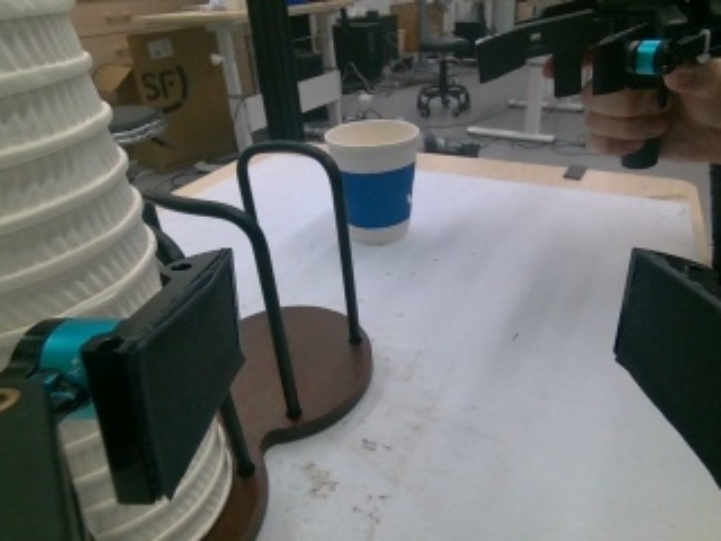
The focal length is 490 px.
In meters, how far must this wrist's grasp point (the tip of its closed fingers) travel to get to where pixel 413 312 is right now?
0.234

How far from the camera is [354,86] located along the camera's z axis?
11.968ft

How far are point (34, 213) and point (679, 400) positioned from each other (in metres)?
0.147

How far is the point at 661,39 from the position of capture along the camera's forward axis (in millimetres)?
220

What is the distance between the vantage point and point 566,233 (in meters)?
0.427

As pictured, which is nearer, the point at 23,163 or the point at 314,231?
the point at 23,163

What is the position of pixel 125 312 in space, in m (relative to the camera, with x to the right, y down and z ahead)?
(-0.072, 0.013, 0.154)

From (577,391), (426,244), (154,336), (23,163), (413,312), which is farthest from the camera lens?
(426,244)

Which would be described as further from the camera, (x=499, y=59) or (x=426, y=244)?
(x=426, y=244)

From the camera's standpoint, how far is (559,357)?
0.967 feet

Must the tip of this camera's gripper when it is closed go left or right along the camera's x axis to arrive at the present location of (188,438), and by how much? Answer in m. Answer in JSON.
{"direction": "left", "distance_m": 0.044}

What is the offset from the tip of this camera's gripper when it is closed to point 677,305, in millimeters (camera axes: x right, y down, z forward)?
(39, -1, -32)

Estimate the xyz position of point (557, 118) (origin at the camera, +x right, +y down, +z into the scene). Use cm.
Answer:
(118.5, -91.3, 286.9)

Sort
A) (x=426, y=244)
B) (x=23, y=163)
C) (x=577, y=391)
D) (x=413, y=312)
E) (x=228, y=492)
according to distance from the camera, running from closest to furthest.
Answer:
(x=23, y=163) → (x=228, y=492) → (x=577, y=391) → (x=413, y=312) → (x=426, y=244)

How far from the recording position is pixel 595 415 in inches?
10.00

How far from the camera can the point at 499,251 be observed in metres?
0.409

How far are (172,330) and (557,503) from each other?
0.674 ft

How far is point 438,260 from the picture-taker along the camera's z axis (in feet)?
1.319

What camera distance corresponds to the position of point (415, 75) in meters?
3.659

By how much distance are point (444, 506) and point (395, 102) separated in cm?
336.1

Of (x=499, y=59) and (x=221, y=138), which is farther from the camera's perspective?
(x=221, y=138)

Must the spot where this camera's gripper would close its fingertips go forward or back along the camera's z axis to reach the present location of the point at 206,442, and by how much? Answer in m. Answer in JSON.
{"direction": "forward", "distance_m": 0.086}

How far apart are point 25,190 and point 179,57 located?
247.1cm

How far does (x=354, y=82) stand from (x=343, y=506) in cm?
373.9

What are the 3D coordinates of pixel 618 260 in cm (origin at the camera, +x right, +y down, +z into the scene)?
(20.8, -0.8, 38.2)

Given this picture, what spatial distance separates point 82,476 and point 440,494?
14.7 centimetres

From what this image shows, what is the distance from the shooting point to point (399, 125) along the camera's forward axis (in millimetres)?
427
